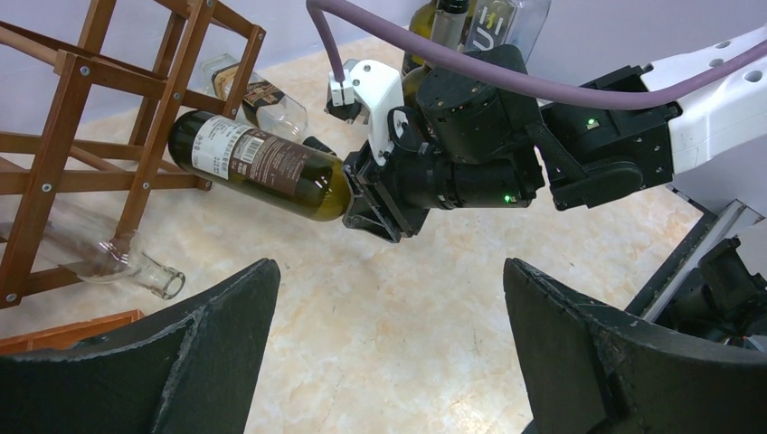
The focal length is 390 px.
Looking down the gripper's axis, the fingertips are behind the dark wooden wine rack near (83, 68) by 21.4 cm.
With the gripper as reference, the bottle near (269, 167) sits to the left.
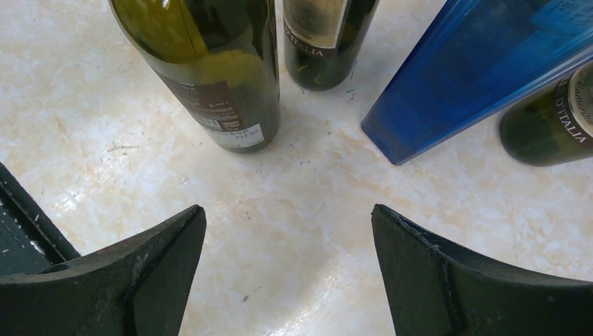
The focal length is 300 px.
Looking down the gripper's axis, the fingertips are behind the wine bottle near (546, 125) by 11.8 cm.
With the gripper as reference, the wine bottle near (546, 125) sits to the right.
